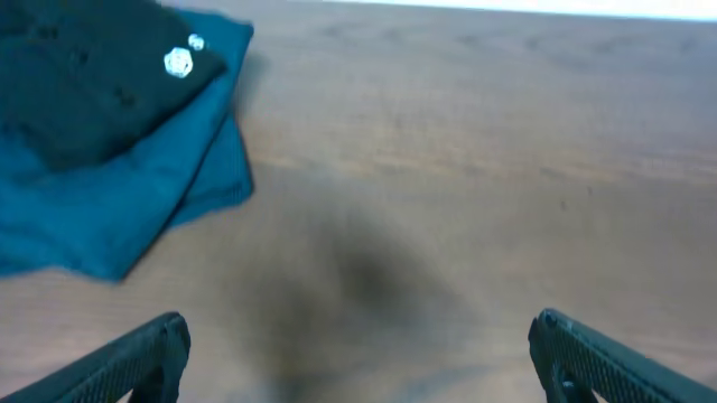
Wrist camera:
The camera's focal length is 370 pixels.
Prompt: How far is the cloth near column 85, row 216 from the end effector fingertips? [centimeters]
Response: I estimate 26.2 centimeters.

